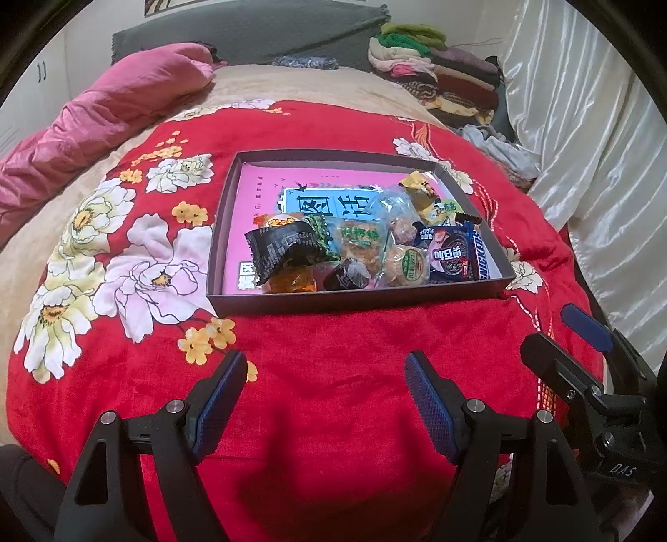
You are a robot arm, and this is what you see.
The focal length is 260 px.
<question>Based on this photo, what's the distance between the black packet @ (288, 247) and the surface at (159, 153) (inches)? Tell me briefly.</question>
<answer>About 13.9 inches, straight-line.</answer>
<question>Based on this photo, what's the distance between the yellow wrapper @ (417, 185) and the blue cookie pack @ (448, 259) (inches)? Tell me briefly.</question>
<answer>About 3.4 inches, straight-line.</answer>
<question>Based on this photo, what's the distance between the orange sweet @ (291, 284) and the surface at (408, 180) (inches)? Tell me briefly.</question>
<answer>About 6.6 inches, straight-line.</answer>
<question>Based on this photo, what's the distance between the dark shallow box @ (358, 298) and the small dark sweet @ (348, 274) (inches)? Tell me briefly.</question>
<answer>About 0.8 inches, straight-line.</answer>
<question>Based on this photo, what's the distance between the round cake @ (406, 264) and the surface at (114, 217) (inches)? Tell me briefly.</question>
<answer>About 13.0 inches, straight-line.</answer>
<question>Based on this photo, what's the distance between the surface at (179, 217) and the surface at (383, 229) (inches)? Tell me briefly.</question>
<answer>About 8.3 inches, straight-line.</answer>
